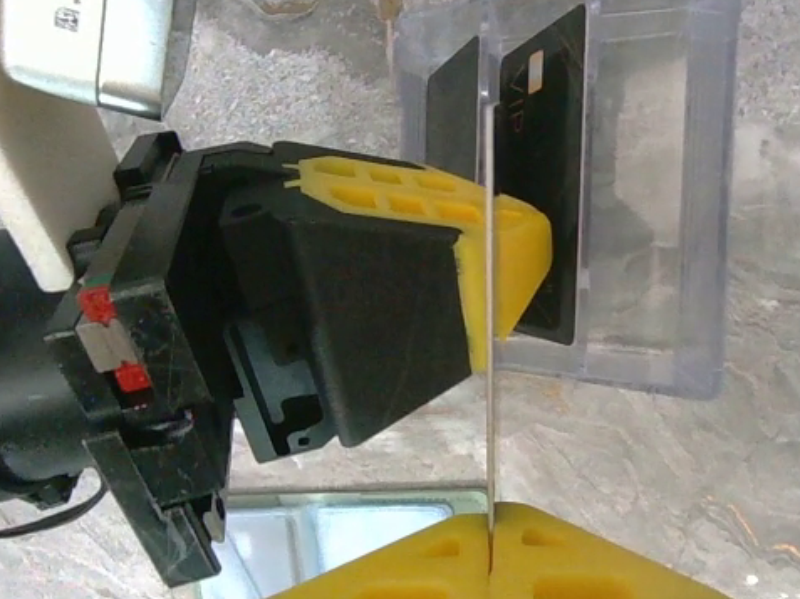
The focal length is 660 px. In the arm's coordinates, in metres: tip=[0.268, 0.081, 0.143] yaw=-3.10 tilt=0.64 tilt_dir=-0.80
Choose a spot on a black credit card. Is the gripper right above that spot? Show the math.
Black credit card: pixel (540, 76)
Spot straight below the gripper: (670, 407)
Error right in the image ~ -0.023 m
Error up in the image ~ 0.097 m
Image right, in the arm's axes = (cos(yaw), sin(yaw)) = (cos(-3.10), sin(-3.10)) = (-0.999, -0.042)
Image up, in the arm's axes = (-sin(yaw), cos(yaw)) = (0.042, -0.999)
Move = error right * image right + error up * image up = -0.023 * (-0.999, -0.042) + 0.097 * (0.042, -0.999) = (0.027, -0.096) m
Goal = tip + move = (0.268, 0.081) + (0.027, -0.096) = (0.295, -0.015) m
Length of the move = sqrt(0.027**2 + (-0.096)**2) = 0.100 m
Lined up (within 0.02 m)? 0.100 >= 0.02, so no
